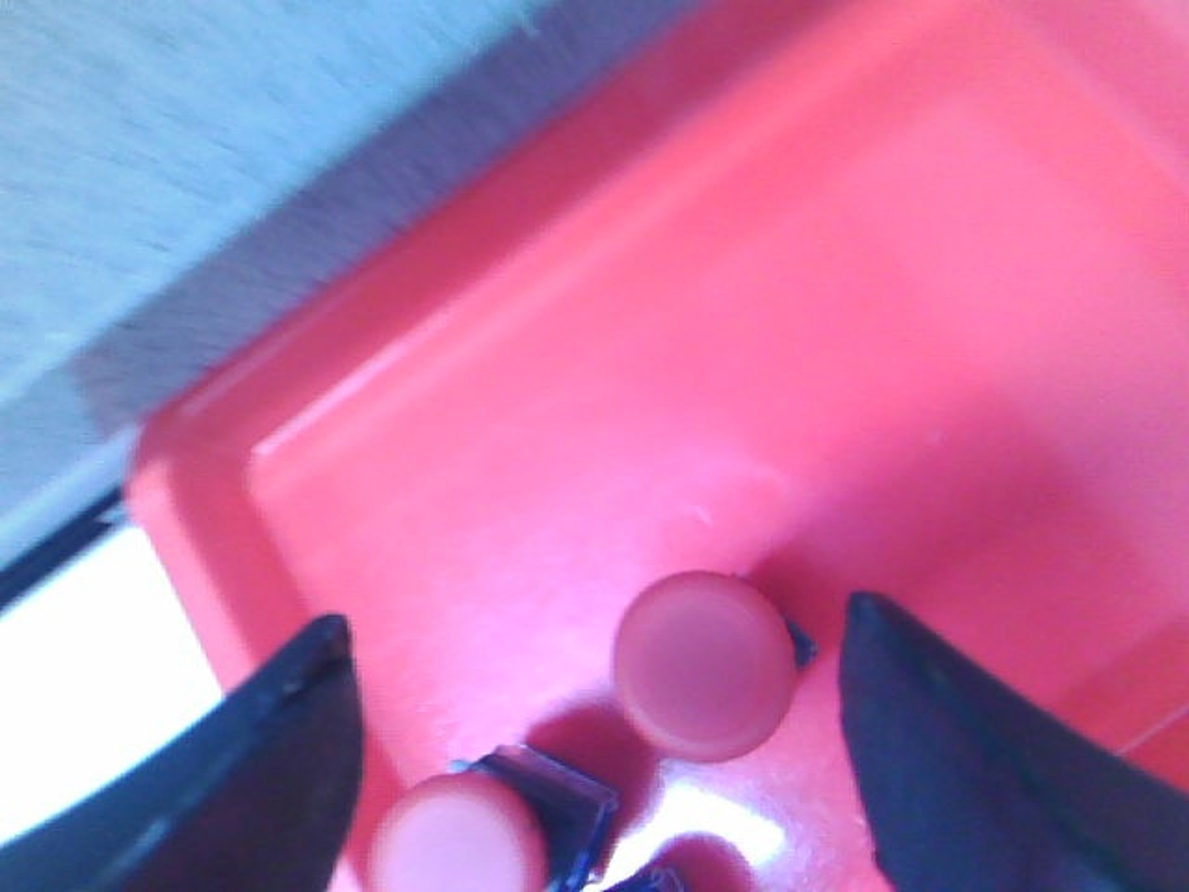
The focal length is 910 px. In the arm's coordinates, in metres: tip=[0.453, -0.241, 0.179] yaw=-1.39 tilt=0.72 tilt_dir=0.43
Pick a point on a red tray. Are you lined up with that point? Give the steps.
Red tray: at (744, 316)
Going straight down, the gripper lands at: (691, 698)
Offset right in the image ≈ 0.013 m
Offset up in the image ≈ 0.112 m
Image right, in the arm's axes = (cos(yaw), sin(yaw)) = (cos(-1.39), sin(-1.39)) = (0.180, -0.984)
Image up, in the arm's axes = (-sin(yaw), cos(yaw)) = (0.984, 0.180)
Move = offset right · image right + offset up · image up = 0.013 · (0.180, -0.984) + 0.112 · (0.984, 0.180) = (0.113, 0.007) m
New position = tip + move = (0.453, -0.241) + (0.113, 0.007) = (0.566, -0.234) m
Distance to move = √(0.113² + 0.007²) = 0.113 m
Lined up (within 0.02 m)? 0.113 ≥ 0.02, so no
